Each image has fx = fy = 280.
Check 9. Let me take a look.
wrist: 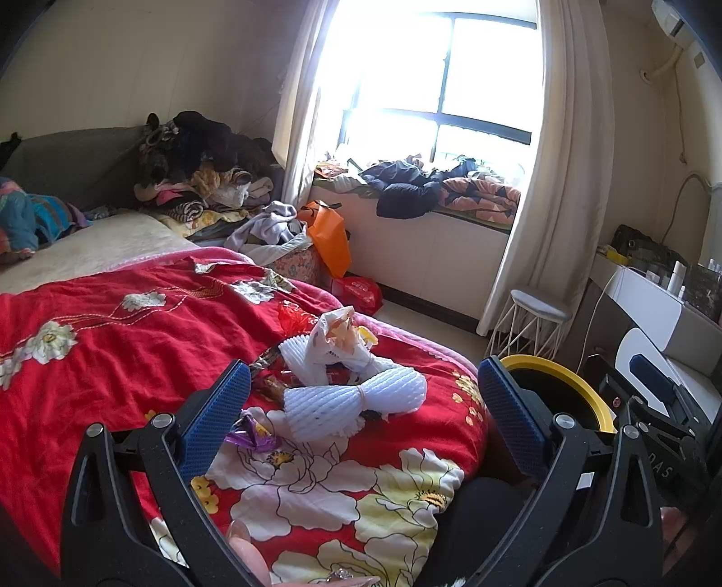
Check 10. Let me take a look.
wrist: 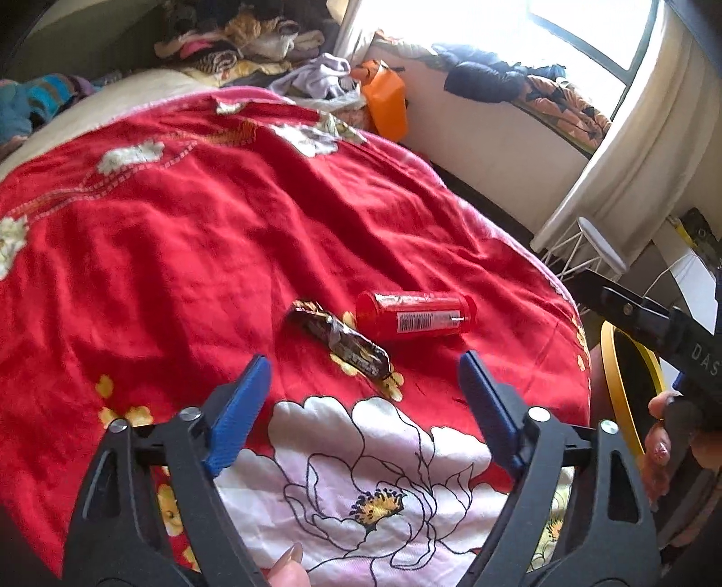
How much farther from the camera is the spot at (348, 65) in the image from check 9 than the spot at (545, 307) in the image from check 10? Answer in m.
1.58m

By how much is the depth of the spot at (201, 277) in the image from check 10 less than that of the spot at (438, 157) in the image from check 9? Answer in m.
1.95m

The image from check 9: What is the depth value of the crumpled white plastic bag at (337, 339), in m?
About 0.31m

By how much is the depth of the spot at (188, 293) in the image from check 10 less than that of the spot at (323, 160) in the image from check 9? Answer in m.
1.88m

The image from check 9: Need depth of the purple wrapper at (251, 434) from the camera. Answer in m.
About 0.23m

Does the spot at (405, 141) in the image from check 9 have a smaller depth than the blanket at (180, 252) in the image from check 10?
No

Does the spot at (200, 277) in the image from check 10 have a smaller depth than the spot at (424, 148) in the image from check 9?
Yes

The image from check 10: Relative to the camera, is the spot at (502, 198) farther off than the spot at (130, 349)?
Yes

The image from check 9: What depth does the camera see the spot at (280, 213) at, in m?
About 1.56m

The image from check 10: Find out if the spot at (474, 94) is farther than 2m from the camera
No

